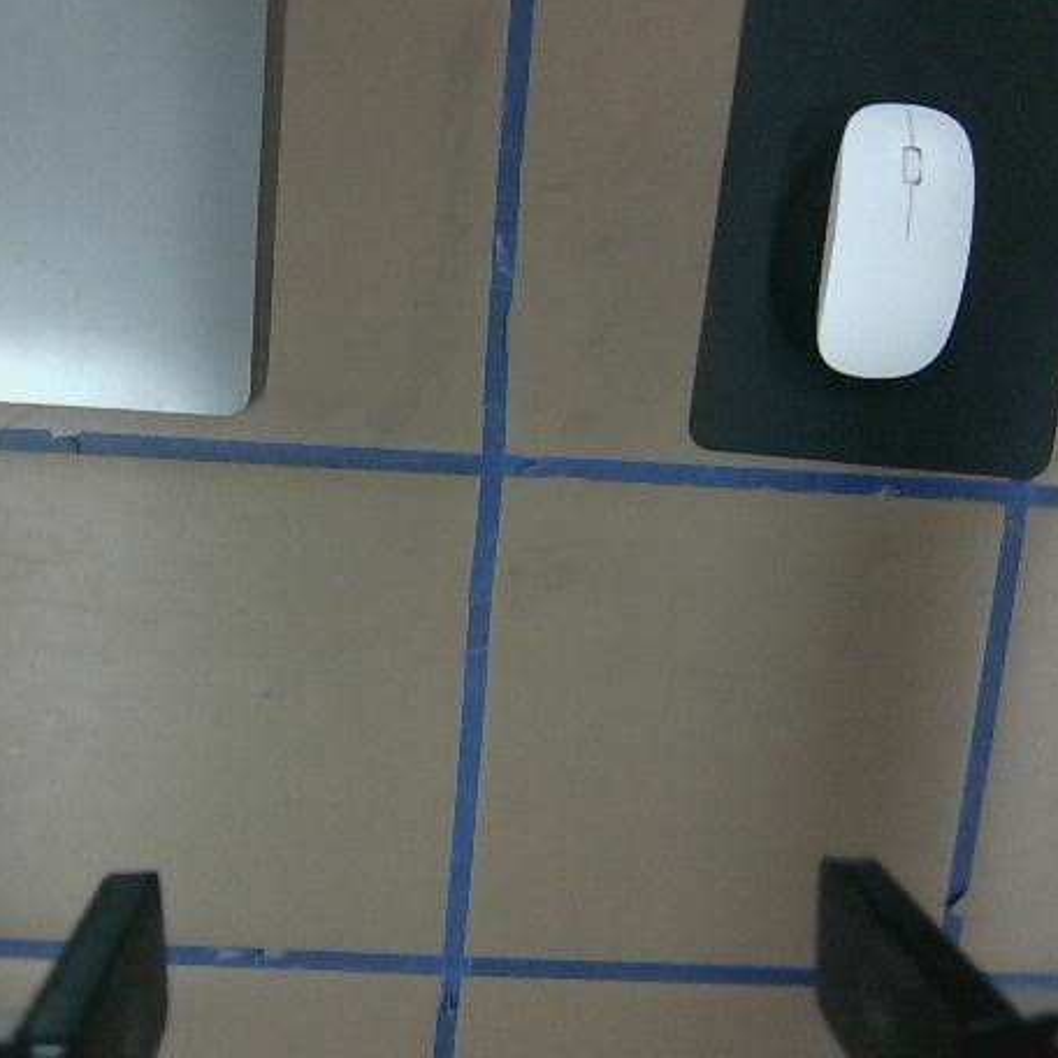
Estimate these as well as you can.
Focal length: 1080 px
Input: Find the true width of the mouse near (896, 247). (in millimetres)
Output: 59 mm
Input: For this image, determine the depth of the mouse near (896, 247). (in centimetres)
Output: 43.6 cm
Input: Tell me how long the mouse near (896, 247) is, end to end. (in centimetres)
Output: 11.0 cm
